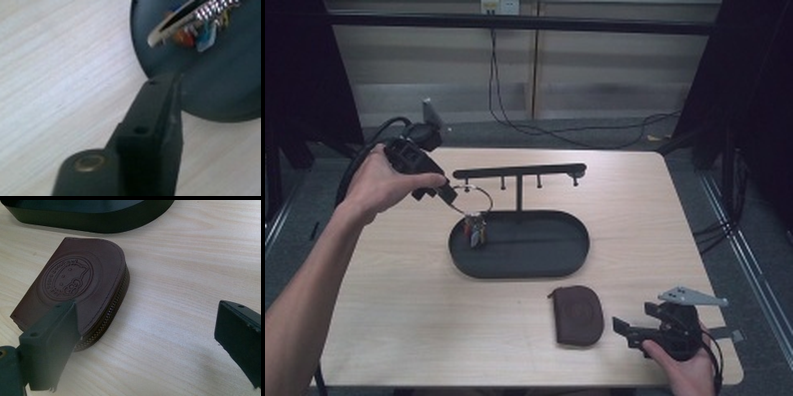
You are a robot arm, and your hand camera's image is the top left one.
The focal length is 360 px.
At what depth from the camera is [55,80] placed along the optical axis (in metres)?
0.299

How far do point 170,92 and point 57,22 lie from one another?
0.719 feet

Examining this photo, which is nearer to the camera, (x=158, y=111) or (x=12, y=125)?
(x=158, y=111)

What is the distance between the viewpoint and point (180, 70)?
0.293m

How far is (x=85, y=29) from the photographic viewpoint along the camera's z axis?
29.6 centimetres

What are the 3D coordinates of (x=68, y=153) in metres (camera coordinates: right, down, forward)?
(-0.045, 0.043, 0.301)

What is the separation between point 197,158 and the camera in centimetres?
29.5

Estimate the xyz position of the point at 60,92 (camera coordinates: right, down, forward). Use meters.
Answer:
(-0.052, -0.005, 0.299)

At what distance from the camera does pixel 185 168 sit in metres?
0.296

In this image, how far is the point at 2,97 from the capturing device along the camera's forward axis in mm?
302

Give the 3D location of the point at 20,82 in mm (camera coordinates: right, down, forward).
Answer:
(-80, -13, 300)

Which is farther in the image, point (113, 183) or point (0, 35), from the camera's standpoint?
point (0, 35)

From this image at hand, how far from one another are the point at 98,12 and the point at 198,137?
0.128 metres

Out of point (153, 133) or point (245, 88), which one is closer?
point (153, 133)

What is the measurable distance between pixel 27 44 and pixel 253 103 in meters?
0.185

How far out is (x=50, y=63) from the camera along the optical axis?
29.8 centimetres

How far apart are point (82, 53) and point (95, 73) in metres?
0.019

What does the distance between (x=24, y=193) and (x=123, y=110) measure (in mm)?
97

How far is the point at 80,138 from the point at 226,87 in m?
0.123

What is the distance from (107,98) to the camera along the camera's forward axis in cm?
29.7

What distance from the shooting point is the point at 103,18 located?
29.4 cm
